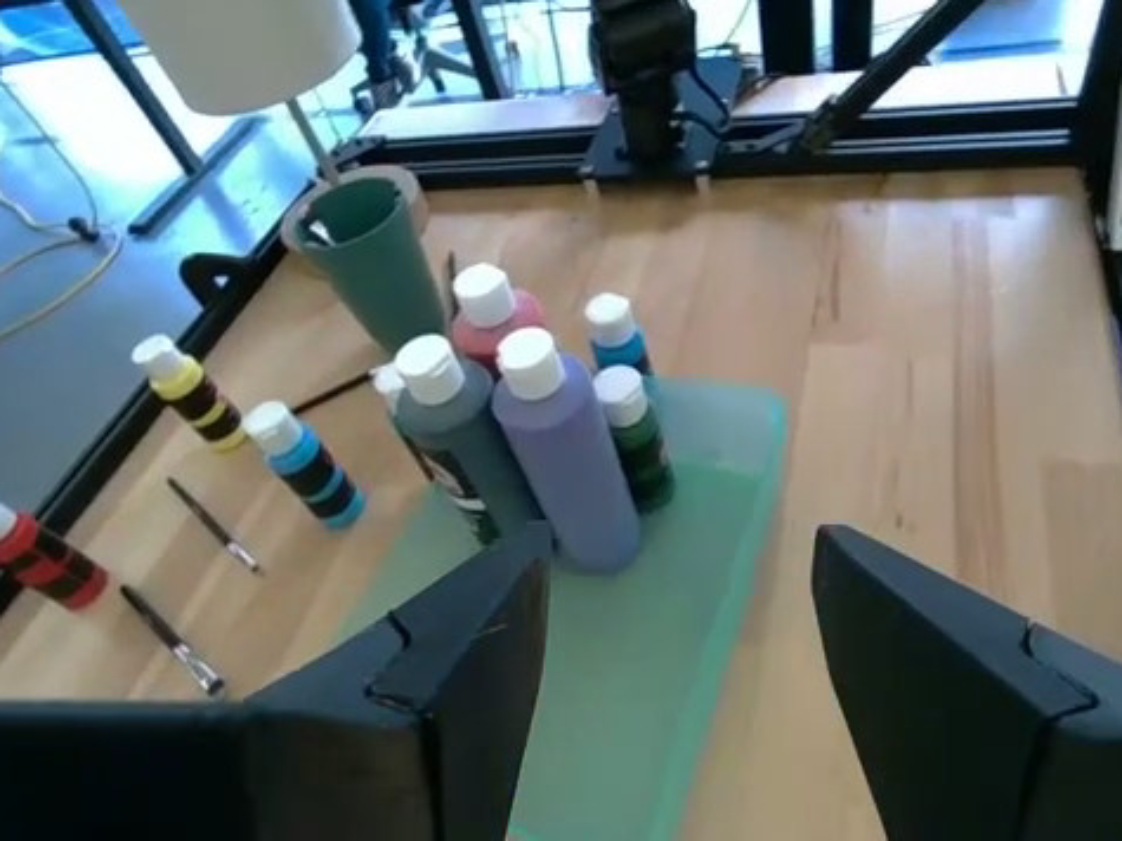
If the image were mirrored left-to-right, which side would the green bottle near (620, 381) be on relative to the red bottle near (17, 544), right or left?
left
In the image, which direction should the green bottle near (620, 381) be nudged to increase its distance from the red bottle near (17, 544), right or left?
right
